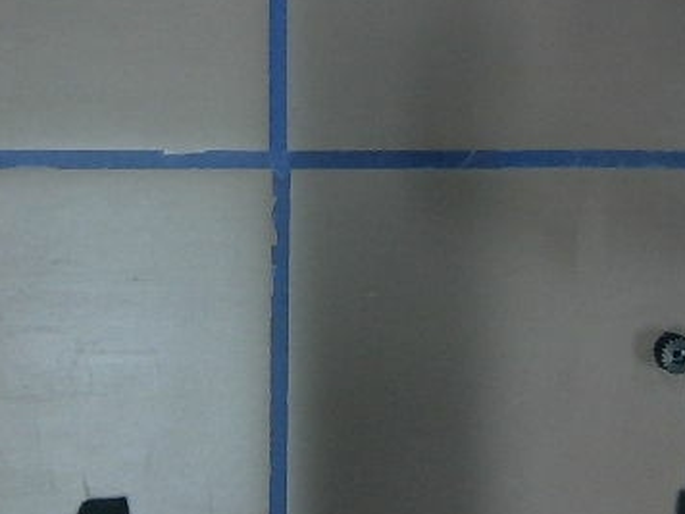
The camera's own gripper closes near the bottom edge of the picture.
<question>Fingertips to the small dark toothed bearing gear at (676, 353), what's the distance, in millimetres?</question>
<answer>387 millimetres</answer>
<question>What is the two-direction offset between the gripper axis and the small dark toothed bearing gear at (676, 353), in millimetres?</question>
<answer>180 millimetres right and 71 millimetres down</answer>
